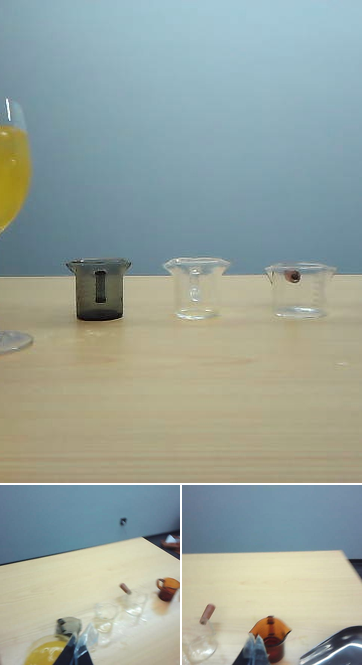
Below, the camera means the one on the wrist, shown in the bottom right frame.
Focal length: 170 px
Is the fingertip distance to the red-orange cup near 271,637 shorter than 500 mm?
yes
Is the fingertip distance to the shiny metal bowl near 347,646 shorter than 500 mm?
yes
